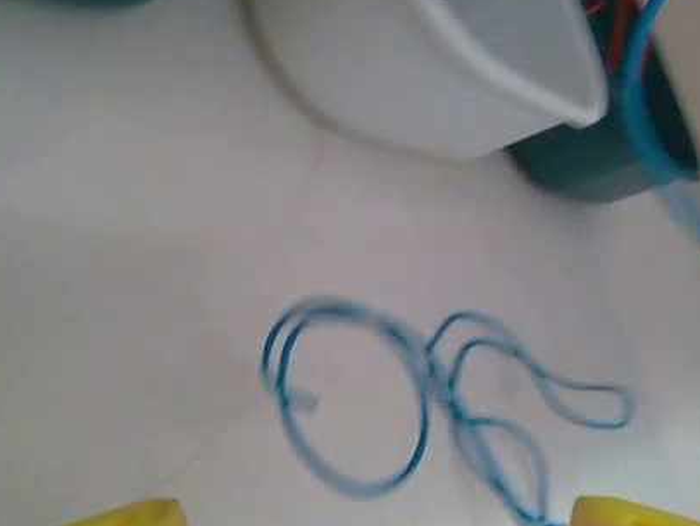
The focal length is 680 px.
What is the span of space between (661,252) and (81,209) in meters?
0.472

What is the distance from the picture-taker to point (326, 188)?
9.03 inches

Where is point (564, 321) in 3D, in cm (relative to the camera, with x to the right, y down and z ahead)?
(10.8, 2.9, 33.6)

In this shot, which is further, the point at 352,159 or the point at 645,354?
the point at 645,354

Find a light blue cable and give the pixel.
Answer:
(423, 406)

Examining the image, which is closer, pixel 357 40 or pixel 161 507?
pixel 161 507

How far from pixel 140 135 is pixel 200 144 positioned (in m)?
0.019

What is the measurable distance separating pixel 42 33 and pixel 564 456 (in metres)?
0.248

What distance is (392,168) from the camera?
0.265 meters

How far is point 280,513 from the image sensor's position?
0.167m

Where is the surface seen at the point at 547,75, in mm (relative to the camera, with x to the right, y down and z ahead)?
(90, -85, 308)

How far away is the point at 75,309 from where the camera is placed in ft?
0.482

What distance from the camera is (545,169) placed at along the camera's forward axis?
0.352 m

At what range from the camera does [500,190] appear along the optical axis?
334 millimetres

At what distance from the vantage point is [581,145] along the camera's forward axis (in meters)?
0.331

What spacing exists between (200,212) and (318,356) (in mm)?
53

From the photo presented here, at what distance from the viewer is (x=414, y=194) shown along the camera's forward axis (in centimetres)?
27.2

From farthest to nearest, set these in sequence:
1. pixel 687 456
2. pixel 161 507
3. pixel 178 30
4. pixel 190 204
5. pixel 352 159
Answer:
1. pixel 687 456
2. pixel 352 159
3. pixel 178 30
4. pixel 190 204
5. pixel 161 507
